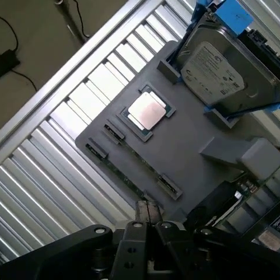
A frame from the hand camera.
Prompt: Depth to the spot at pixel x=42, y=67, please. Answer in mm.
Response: 1168 mm.

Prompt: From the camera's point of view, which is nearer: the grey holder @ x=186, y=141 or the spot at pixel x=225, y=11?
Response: The spot at pixel x=225, y=11.

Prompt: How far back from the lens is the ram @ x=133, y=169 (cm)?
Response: 33.1 cm.

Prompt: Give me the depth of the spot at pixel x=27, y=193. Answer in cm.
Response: 33.5 cm.

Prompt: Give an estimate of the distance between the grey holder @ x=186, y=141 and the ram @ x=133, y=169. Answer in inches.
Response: 3.4 in.

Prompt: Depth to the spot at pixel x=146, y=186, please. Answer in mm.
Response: 333 mm.

